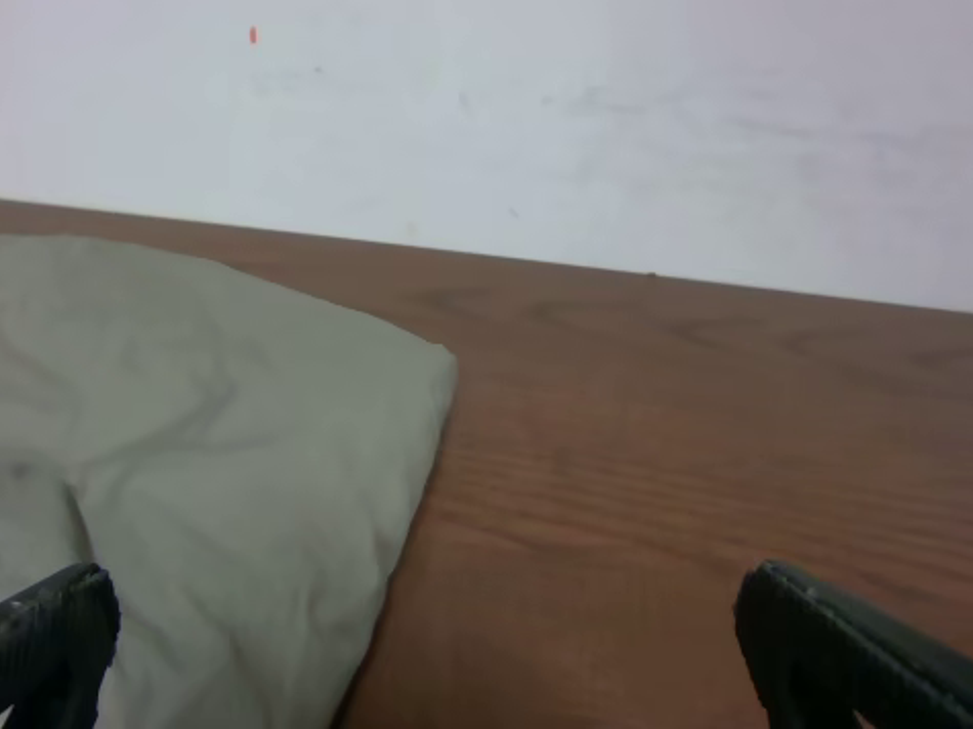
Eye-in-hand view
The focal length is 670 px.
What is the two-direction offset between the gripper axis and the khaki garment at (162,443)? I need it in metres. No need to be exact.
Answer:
left by 0.11 m, then down by 0.09 m
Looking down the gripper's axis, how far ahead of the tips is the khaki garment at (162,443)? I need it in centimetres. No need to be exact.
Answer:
17 cm
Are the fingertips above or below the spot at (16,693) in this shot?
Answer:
above
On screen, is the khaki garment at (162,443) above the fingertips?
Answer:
yes
